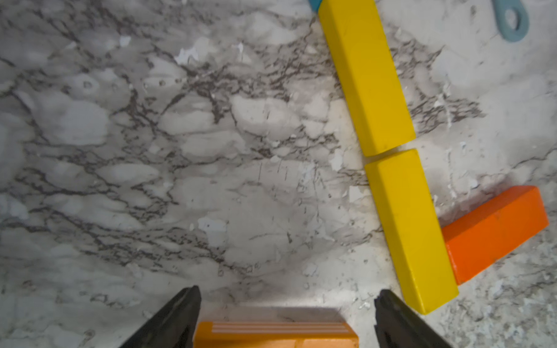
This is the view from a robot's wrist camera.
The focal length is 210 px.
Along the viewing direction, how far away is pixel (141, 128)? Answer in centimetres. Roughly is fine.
That's 11 cm.
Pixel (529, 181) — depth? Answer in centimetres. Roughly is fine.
Roughly 16 cm.
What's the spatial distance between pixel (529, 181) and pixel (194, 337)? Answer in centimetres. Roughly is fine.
It comes to 26 cm.
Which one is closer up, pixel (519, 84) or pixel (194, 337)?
Pixel (194, 337) sits closer.
